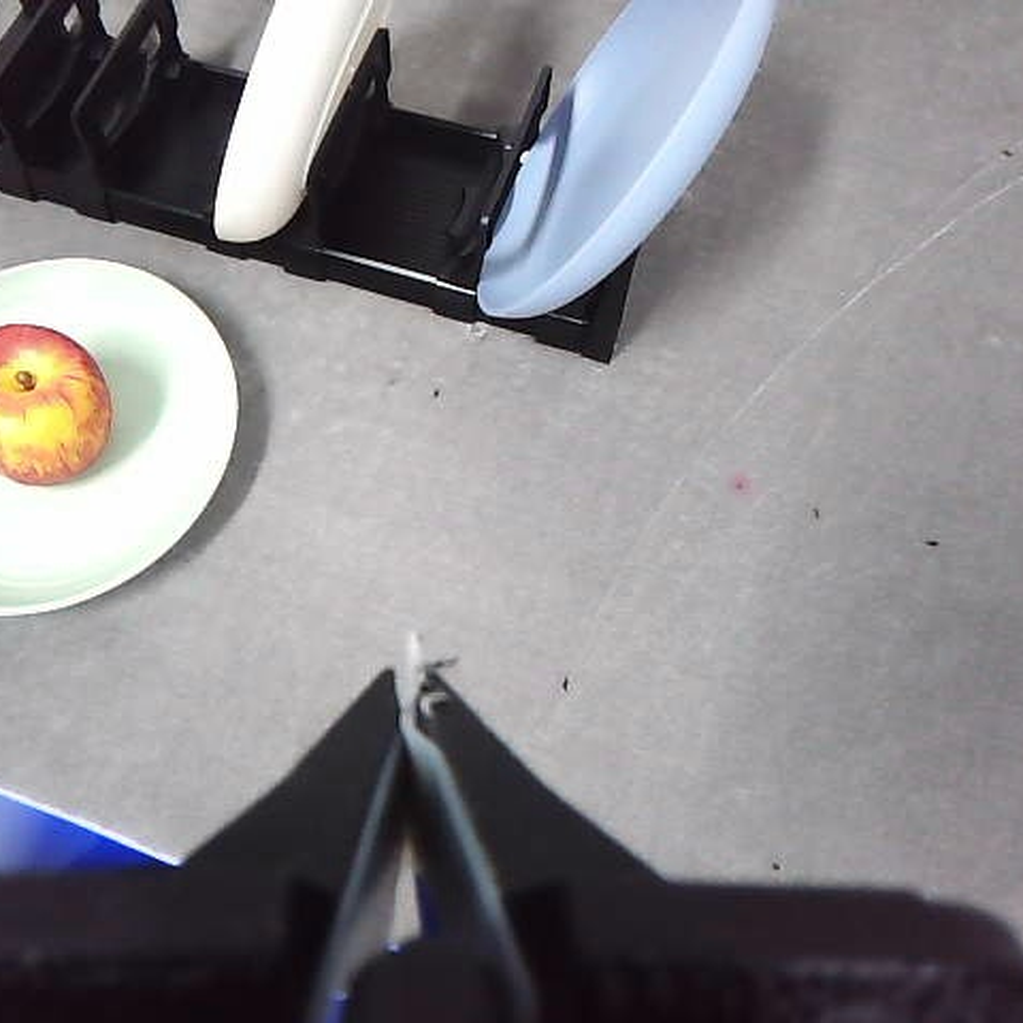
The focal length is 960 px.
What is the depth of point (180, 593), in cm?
46.8
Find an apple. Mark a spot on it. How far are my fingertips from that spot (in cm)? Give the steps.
Where the fingertips would meet: pixel (410, 694), depth: about 13.4 cm
Apple: pixel (33, 414), depth: about 43.4 cm
Ahead = object depth - fingertip depth = 43.4 - 13.4 = 30.0 cm
Right of the fingertips: about -17.0 cm
Down from the fingertips: about -6.8 cm
Distance = sqrt(ahead^2 + right^2 + down^2) = sqrt(30.0^2 + (-17.0)^2 + (-6.8)^2) = 35.1 cm
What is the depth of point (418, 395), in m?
0.503
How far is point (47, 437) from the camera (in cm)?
43.9
